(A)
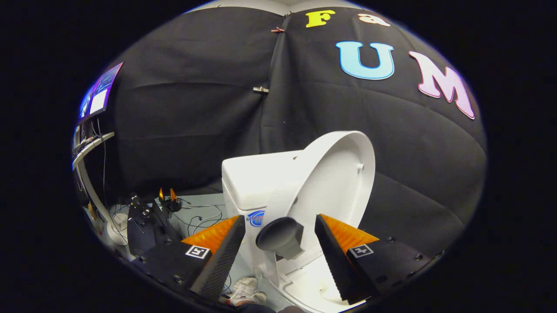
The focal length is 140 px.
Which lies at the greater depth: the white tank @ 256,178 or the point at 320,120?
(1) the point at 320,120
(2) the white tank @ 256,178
(1)
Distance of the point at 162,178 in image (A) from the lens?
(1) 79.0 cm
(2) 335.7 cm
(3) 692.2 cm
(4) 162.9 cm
(1)
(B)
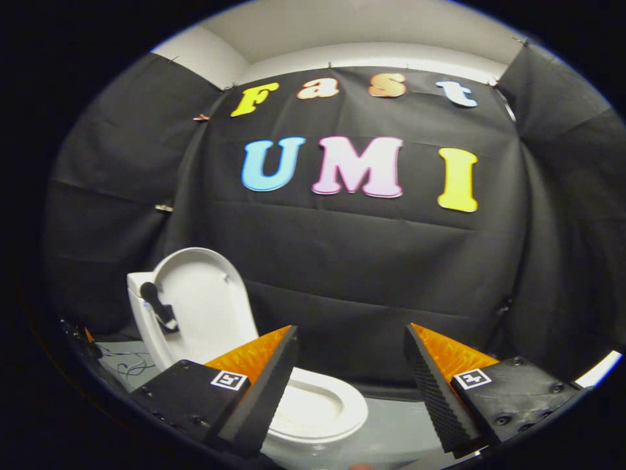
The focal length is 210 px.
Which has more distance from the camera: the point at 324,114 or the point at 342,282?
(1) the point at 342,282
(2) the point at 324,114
(2)
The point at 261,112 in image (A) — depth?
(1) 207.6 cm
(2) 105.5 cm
(2)
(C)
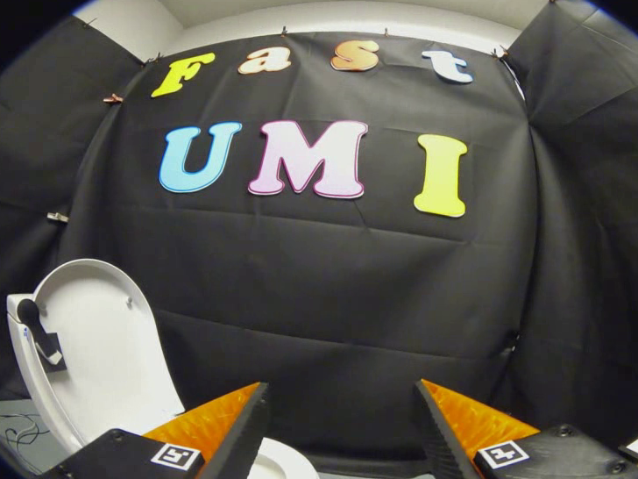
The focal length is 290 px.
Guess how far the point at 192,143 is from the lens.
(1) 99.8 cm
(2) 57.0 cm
(1)
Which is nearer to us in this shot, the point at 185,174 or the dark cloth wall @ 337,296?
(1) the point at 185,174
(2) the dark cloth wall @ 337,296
(2)
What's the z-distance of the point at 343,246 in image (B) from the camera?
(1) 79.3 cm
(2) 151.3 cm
(1)
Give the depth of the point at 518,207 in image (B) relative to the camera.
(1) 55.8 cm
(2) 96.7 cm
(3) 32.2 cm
(1)
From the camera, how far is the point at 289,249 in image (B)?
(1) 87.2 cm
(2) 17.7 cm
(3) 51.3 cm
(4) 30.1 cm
(1)
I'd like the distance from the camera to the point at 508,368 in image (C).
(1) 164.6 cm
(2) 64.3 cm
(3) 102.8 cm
(2)
